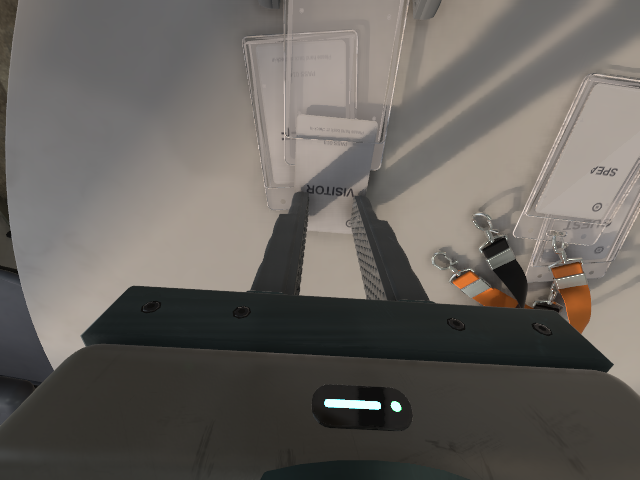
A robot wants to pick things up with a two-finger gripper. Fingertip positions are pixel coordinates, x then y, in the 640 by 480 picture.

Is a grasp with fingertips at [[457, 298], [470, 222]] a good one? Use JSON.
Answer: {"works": false, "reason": "misses"}

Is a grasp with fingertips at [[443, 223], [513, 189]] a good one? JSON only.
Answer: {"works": false, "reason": "off_balance"}

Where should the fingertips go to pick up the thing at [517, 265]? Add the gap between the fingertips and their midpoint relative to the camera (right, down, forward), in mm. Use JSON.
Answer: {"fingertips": [[491, 295], [507, 218]], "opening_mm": 80, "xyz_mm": [153, 17, 230]}

